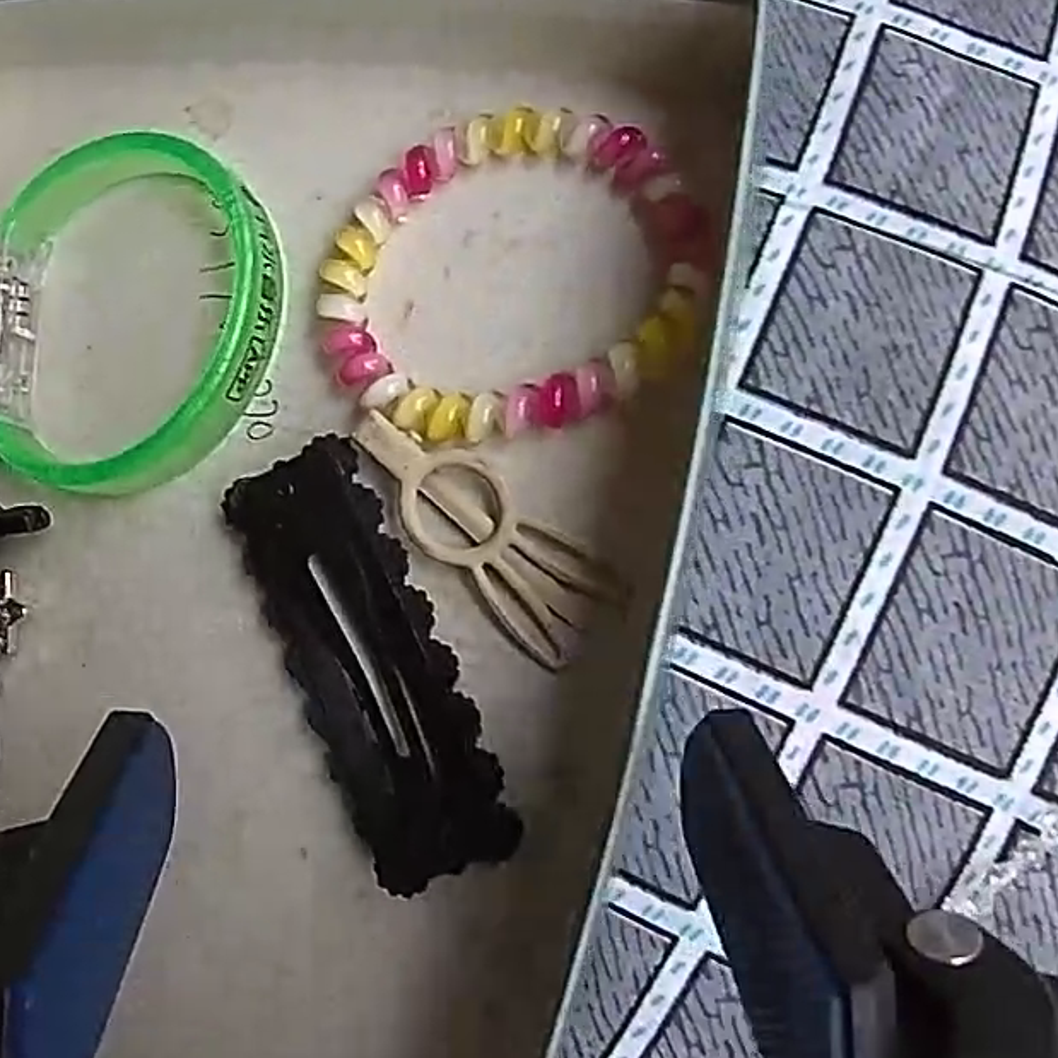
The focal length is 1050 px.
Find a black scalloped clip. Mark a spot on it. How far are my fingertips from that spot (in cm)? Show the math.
Where the fingertips would meet: at (431, 759), depth ≈ 12.9 cm
Black scalloped clip: at (376, 672), depth ≈ 18.5 cm
Forward = object depth - fingertip depth = 18.5 - 12.9 = 5.6 cm
Right of the fingertips ≈ -0.9 cm
Down from the fingertips ≈ 0.0 cm
Total distance = √(forward² + right² + down²) = √(5.6² + (-0.9)² + 0.0²) = 5.7 cm
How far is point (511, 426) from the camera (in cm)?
18.2
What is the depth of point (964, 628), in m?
0.162
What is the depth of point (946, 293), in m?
0.170
